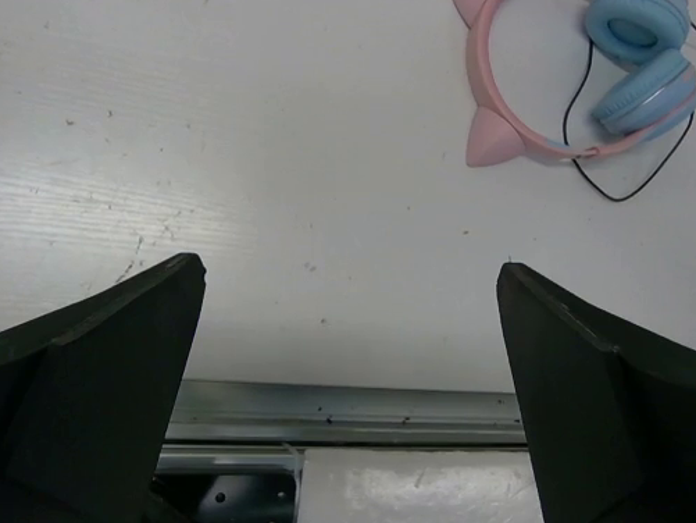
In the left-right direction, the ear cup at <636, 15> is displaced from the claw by 22.6 centimeters right.
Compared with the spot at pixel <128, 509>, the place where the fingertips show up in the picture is higher.
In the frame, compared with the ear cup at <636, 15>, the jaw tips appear lower.
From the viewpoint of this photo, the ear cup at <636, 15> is 45.1 centimeters away.
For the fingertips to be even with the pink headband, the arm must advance 25.5 centimeters.
